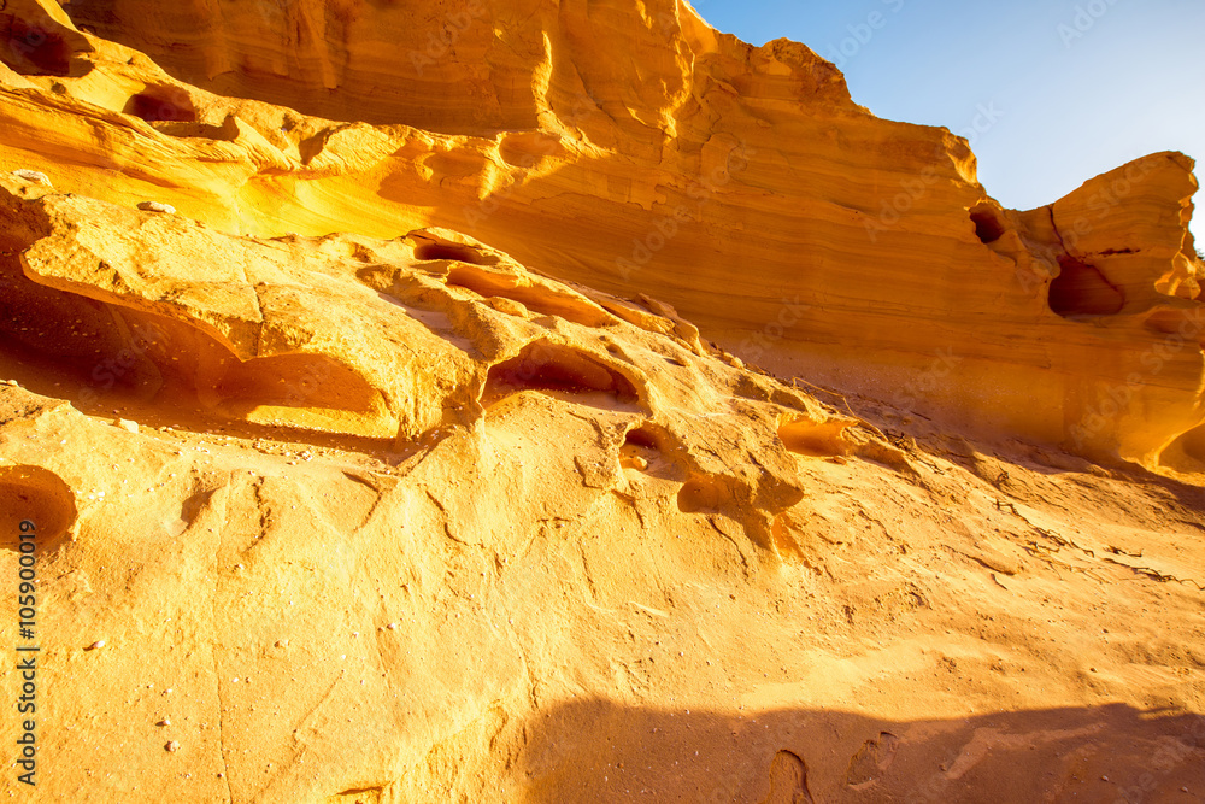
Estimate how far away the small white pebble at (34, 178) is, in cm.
287.9
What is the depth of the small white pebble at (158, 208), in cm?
356.2
